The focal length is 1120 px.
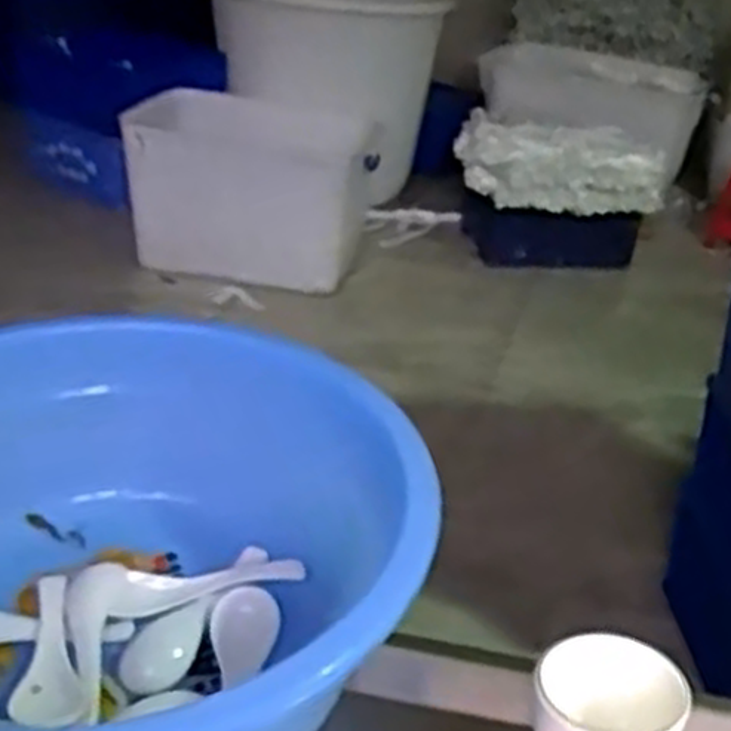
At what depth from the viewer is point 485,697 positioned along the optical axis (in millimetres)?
616

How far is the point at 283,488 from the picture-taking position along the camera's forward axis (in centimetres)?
67.8

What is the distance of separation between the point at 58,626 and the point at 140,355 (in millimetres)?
162

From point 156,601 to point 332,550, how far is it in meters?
0.10

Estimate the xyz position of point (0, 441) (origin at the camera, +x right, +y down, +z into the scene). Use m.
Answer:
(-0.211, 0.045, 0.689)

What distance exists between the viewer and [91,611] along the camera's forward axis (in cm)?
63.4

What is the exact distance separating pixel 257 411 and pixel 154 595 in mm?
120

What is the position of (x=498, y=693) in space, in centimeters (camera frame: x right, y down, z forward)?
(7.5, 18.3, 61.6)

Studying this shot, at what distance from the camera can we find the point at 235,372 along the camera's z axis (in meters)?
0.68

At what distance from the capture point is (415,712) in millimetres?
601

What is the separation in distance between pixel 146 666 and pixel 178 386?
16.7 cm

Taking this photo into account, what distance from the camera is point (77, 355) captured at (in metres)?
0.69

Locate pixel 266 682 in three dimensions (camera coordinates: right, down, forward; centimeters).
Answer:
(-3.9, 12.8, 45.8)

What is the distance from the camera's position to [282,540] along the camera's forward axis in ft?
2.22

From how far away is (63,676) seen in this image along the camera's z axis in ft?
1.99

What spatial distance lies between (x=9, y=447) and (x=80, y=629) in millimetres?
127

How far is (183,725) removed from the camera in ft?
1.45

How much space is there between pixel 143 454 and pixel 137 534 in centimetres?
5.0
